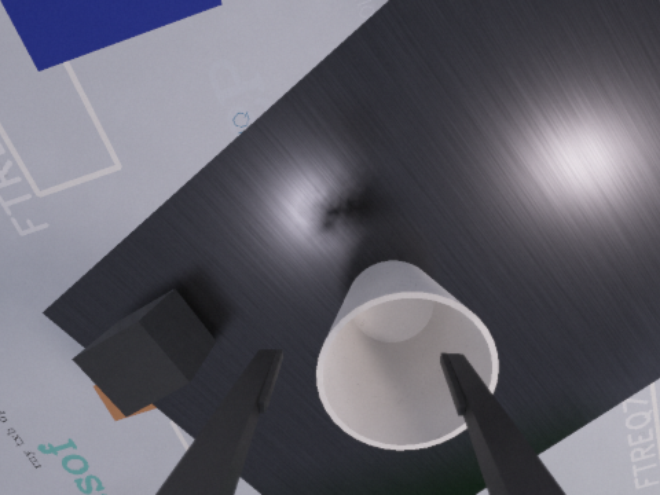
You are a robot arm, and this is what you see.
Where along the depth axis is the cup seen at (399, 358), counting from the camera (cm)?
25.1
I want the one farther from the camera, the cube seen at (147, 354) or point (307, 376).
point (307, 376)
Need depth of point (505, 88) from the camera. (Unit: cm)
21.8
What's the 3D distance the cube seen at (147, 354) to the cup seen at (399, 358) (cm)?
14.8
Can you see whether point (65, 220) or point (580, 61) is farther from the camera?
point (65, 220)
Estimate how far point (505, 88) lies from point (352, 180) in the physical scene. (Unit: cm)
10.4
